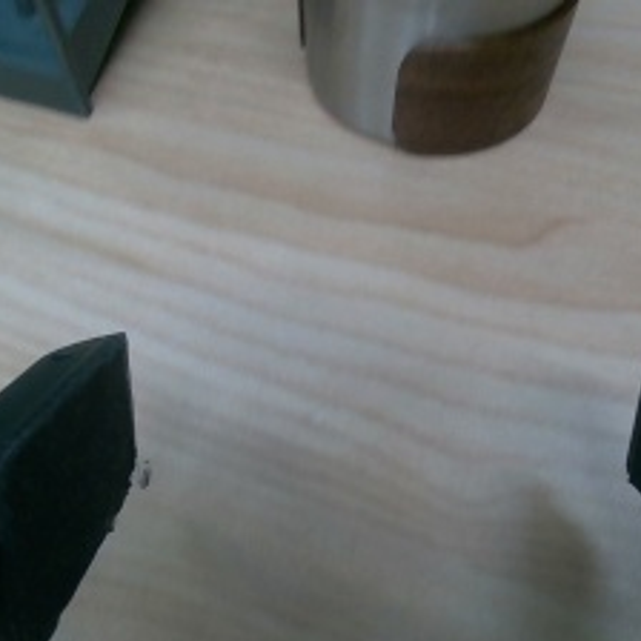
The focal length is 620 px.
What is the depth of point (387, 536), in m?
0.111
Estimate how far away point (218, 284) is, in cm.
13.9
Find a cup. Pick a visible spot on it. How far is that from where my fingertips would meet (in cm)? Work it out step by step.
Where the fingertips would meet: at (368, 379), depth ≈ 11.2 cm
Cup: at (433, 70), depth ≈ 13.6 cm
Forward = object depth − fingertip depth = 13.6 − 11.2 = 2.4 cm
Right of the fingertips ≈ 1.6 cm
Down from the fingertips ≈ -6.6 cm
Straight-line distance = √(forward² + right² + down²) = √(2.4² + 1.6² + (-6.6)²) = 7.2 cm
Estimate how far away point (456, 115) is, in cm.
14.6
